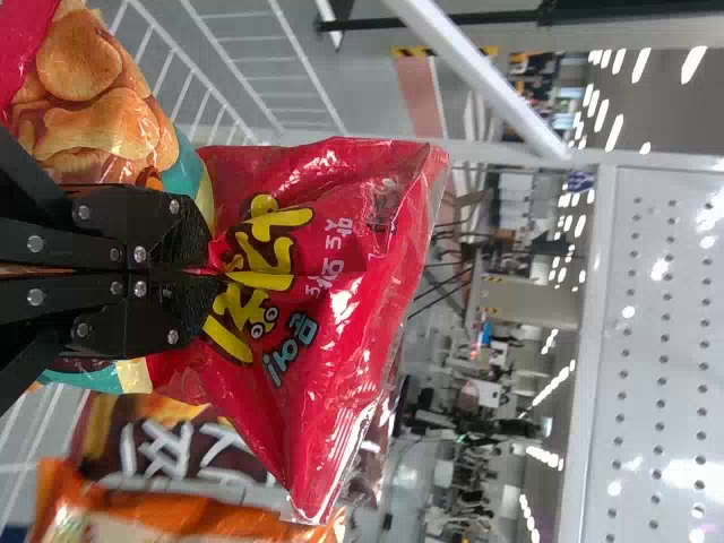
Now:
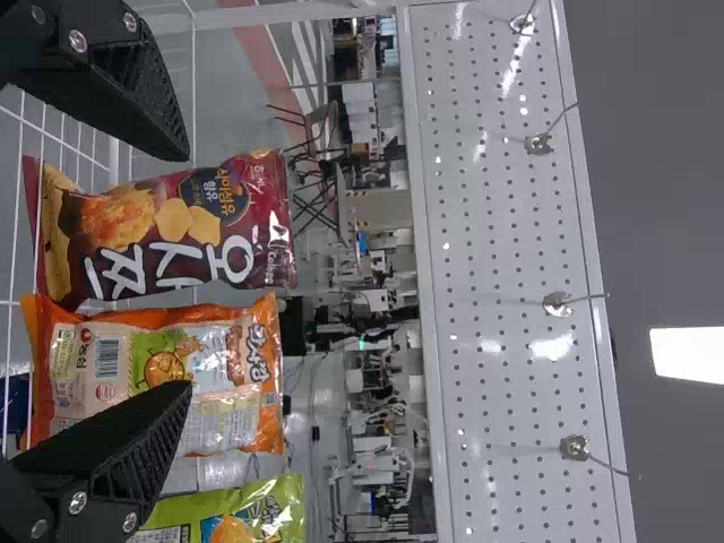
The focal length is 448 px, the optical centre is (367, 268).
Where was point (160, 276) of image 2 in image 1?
[205, 465]
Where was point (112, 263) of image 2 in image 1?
[154, 437]
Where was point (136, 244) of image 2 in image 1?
[187, 422]
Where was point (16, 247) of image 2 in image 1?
[58, 395]
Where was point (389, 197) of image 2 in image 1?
[527, 286]
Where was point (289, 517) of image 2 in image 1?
out of view
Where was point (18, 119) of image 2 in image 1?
hidden
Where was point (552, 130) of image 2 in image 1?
out of view
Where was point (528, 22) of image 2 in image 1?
out of view
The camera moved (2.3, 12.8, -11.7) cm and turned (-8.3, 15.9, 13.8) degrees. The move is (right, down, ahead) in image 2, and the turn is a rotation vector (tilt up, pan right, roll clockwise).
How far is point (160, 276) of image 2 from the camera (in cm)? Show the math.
Match in image 1: (205, 465)
Lens distortion: small
Without the rotation = (205, 465) rotated by (8.3, -15.9, -13.8) degrees = (113, 462)
Parallax in y = 462 - 276 = 186 px
Pixels from centre = 462 - 268 = 194 px
Depth = (focal length * move down - pixels from centre * move ahead) / parallax = (448 * 12.8 - 194 * (-11.7)) / 186 = (5734.4 - (-2269.8)) / 186 = 8004.2 / 186 = 43.0 cm
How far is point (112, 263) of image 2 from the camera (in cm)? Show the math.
Match in image 1: (154, 437)
Lens distortion: small
Without the rotation = (154, 437) rotated by (8.3, -15.9, -13.8) degrees = (42, 455)
Parallax in y = 455 - 263 = 192 px
Pixels from centre = 455 - 268 = 187 px
Depth = (focal length * move down - pixels from centre * move ahead) / parallax = (448 * 12.8 - 187 * (-11.7)) / 192 = (5734.4 - (-2187.9)) / 192 = 7922.3 / 192 = 41.3 cm
